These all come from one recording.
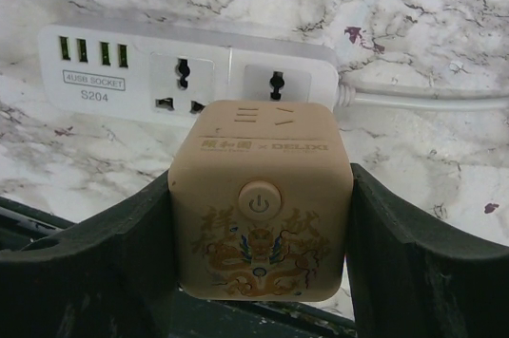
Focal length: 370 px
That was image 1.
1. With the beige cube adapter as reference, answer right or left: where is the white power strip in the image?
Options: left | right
left
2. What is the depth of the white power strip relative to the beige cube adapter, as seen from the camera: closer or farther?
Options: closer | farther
farther
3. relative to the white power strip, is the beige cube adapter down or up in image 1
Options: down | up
down
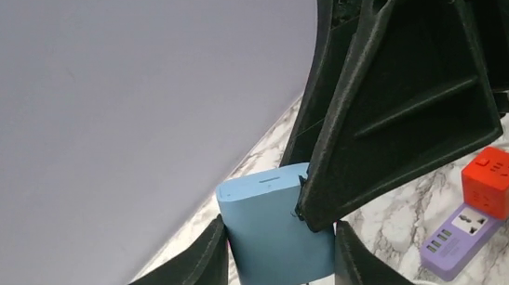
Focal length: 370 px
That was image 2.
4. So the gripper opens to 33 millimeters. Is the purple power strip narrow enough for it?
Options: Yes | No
No
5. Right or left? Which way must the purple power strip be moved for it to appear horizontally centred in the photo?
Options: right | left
left
